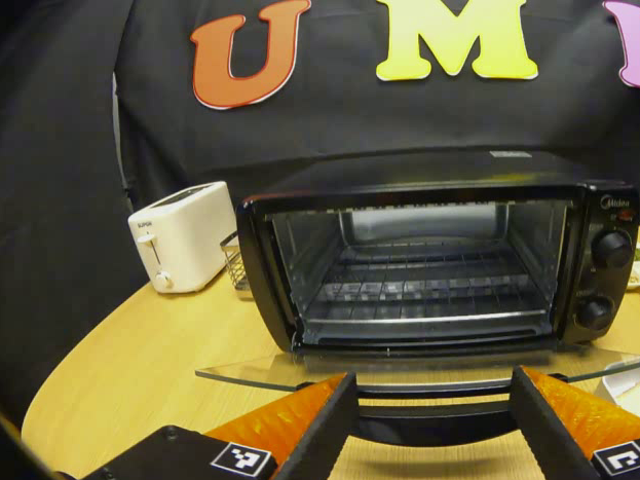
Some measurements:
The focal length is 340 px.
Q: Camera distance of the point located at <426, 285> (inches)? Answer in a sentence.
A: The distance between the lens and the point located at <426, 285> is 13.2 in.
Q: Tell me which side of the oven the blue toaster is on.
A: The toaster is white, not blue, and it is to the left of the oven.
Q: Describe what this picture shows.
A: A black toaster oven with its door open sits on a wooden table beside a white toaster, in front of a black cloth with colorful letters, with a gripper's orange-padded fingers in the foreground.
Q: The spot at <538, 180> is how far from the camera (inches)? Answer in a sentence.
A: Seen from the camera, the spot at <538, 180> lies at a depth of 7.3 in.
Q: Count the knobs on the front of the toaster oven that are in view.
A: Two knobs
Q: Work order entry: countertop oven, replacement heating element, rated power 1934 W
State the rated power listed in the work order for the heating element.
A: The listed rated power is 1934 W.
